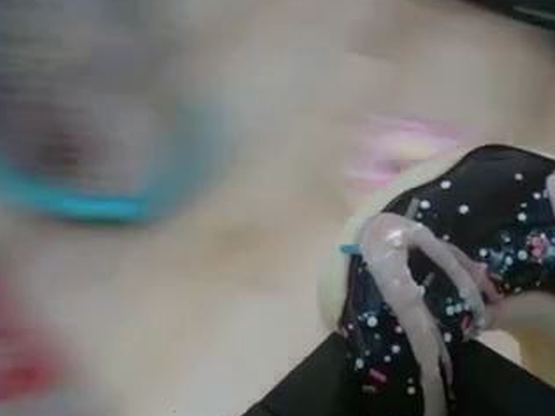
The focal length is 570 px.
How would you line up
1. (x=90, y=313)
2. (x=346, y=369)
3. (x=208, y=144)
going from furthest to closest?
(x=208, y=144) > (x=90, y=313) > (x=346, y=369)

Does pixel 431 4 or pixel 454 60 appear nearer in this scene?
pixel 454 60

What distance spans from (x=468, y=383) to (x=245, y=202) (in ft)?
1.005

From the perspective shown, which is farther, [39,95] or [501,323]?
[39,95]

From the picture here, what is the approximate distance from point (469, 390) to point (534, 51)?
1.475ft

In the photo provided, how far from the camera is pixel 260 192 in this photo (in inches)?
15.15

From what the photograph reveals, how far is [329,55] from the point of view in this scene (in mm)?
460

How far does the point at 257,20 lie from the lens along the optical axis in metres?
0.487

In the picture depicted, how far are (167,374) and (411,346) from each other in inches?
10.00

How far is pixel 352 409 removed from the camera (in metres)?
0.085

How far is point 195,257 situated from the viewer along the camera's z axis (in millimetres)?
358

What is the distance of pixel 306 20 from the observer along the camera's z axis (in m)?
0.486

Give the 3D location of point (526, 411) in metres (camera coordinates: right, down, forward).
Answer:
(0.031, 0.025, 0.066)

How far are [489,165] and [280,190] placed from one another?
11.29 inches

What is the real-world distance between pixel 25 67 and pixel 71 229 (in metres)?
0.104

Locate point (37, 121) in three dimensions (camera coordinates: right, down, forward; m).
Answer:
(-0.129, -0.046, 0.331)

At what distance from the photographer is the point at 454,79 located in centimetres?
44.1

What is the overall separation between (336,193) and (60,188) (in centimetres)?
17.0

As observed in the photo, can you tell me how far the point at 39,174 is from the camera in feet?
1.186

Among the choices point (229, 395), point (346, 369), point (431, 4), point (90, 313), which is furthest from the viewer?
point (431, 4)

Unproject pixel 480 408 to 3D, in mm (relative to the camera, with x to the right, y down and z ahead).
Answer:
(28, 28, 74)

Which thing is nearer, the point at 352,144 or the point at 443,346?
the point at 443,346

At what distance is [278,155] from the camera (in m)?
0.403
